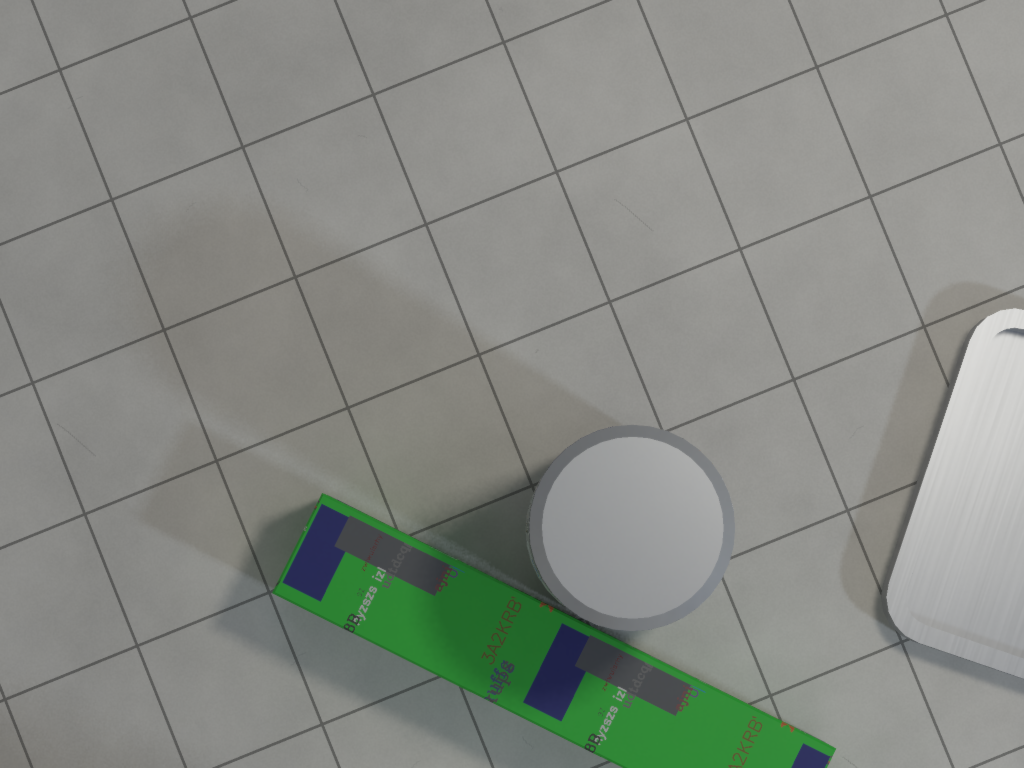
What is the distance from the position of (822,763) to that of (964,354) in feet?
0.510

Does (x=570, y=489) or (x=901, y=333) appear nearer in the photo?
(x=570, y=489)

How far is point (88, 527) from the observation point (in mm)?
1121

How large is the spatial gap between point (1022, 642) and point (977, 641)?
16mm

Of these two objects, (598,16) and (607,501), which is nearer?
(607,501)

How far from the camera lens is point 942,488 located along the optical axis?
1121 millimetres

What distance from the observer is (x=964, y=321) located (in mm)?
1127

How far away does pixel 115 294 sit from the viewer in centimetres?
112.6

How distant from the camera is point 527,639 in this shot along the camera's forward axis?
1.076 metres

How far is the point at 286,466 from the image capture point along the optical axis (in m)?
1.123

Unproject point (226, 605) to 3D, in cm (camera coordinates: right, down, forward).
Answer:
(-10.2, 7.9, 112.0)

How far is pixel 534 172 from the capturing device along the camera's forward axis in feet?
3.704

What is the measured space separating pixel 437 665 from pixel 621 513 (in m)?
0.111

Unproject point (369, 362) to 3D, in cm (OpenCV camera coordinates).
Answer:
(-5.1, -0.8, 112.5)

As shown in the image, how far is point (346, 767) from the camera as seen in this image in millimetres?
1117

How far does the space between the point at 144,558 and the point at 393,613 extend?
10.2 cm
